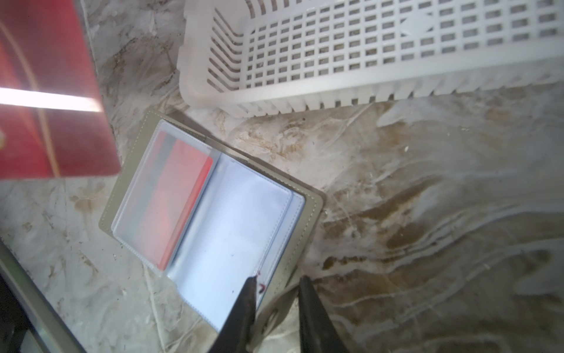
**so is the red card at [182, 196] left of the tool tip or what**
yes

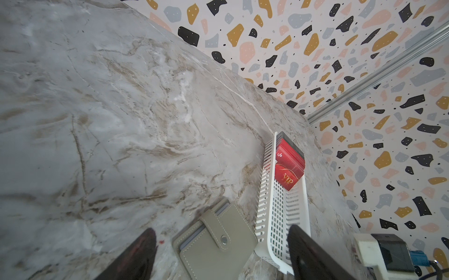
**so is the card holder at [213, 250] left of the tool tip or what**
yes

